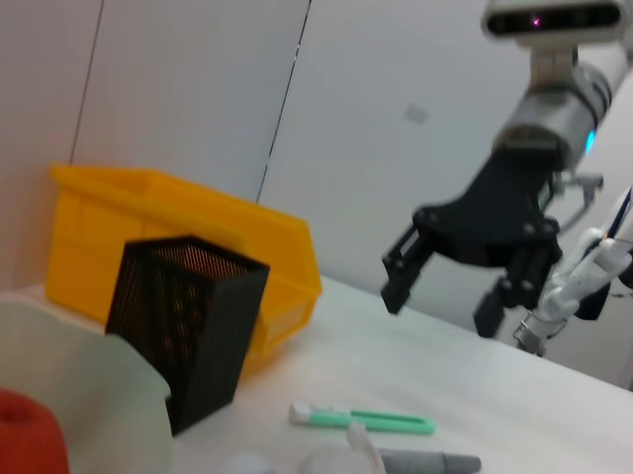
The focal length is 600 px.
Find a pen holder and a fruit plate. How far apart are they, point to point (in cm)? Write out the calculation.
Pen holder: at (188, 295), depth ≈ 36.9 cm
Fruit plate: at (104, 394), depth ≈ 34.5 cm
Offset in the image plane ≈ 6.9 cm
Depth offset = 36.9 - 34.5 = 2.4 cm
Total distance = sqrt(offset in the image plane^2 + depth offset^2) = sqrt(6.9^2 + 2.4^2) = 7.3 cm
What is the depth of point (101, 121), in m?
0.562
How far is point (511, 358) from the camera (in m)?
0.759
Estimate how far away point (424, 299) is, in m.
0.888
